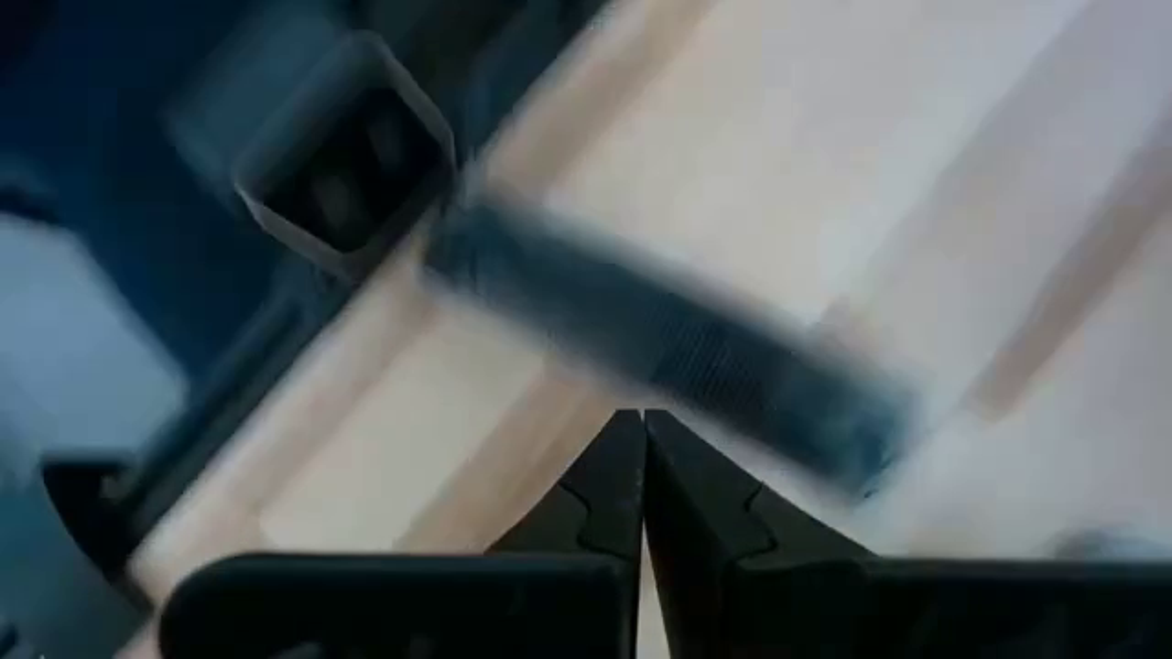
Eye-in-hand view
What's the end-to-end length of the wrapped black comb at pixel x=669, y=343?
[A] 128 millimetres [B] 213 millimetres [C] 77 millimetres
[A]
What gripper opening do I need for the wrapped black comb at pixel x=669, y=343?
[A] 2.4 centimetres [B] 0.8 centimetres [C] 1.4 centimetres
[A]
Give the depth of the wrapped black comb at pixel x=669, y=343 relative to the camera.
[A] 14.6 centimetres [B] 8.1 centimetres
[A]
